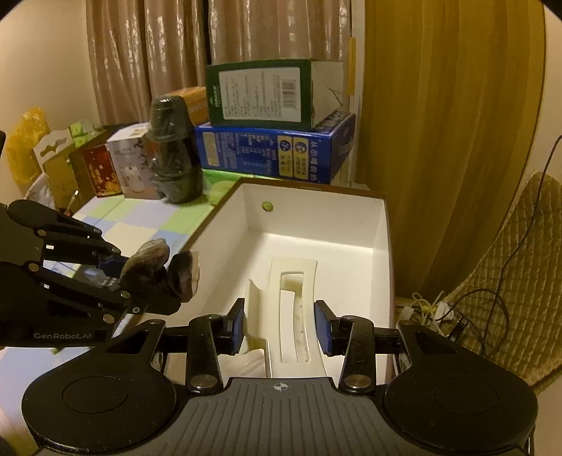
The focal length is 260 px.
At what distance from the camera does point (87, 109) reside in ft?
4.88

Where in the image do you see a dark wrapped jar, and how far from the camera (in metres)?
(171, 158), 0.531 metres

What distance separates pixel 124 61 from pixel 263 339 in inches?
79.55

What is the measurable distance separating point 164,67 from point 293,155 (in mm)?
1450

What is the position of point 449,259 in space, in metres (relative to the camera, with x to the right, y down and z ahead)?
(0.555, 0.052, 0.733)

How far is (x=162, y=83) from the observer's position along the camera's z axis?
1324 mm

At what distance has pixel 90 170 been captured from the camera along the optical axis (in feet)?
1.97

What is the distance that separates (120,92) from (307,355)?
212.6cm

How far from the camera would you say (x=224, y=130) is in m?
0.46

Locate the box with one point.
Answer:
(381, 253)

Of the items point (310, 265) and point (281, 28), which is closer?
point (310, 265)

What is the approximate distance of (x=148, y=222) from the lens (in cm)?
56.4

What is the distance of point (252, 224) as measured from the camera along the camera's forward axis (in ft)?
1.65

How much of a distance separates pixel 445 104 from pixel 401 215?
0.34m

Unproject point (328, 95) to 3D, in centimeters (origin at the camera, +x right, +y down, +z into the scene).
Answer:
(9.7, -29.4, 45.8)

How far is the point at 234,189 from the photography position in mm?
429

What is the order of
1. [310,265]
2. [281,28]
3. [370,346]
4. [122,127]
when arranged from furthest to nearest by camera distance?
[122,127] → [281,28] → [310,265] → [370,346]

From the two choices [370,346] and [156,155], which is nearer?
[370,346]

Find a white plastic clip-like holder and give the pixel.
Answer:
(291, 315)

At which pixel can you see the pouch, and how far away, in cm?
(157, 270), 17.0 cm

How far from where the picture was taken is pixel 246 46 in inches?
45.09
